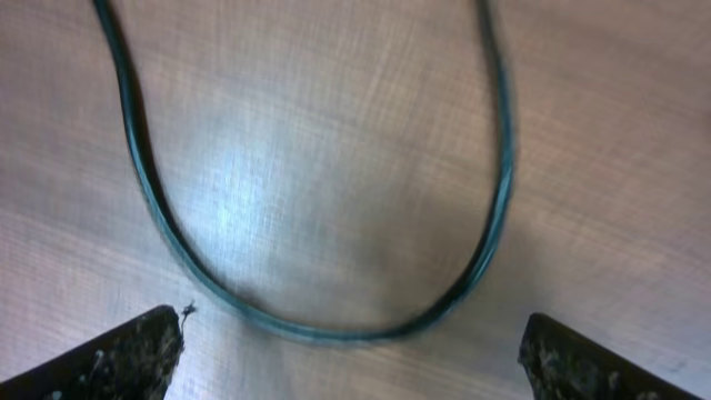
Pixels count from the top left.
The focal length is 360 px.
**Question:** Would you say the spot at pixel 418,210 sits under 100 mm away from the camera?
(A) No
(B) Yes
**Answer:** A

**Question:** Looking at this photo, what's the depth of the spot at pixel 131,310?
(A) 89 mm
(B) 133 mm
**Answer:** B

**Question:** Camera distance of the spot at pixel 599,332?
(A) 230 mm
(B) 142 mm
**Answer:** B

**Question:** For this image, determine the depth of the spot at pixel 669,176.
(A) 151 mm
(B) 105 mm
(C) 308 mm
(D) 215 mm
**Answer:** A

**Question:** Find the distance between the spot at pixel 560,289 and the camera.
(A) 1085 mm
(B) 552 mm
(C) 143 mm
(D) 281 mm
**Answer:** C

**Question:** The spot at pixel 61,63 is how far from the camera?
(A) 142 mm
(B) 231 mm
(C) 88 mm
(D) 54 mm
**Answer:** A

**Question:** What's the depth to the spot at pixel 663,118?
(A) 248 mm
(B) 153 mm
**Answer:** B

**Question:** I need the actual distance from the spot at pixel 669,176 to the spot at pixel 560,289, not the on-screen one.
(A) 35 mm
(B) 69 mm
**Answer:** B

